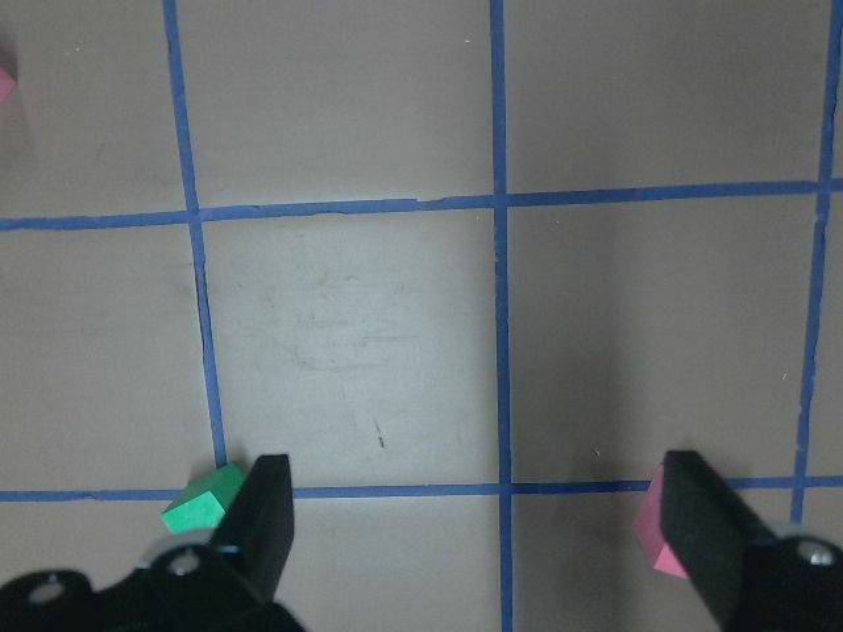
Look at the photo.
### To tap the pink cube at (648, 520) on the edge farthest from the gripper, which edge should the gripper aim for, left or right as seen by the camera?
Right.

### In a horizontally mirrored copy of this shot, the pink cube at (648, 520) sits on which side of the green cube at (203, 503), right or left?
Left.

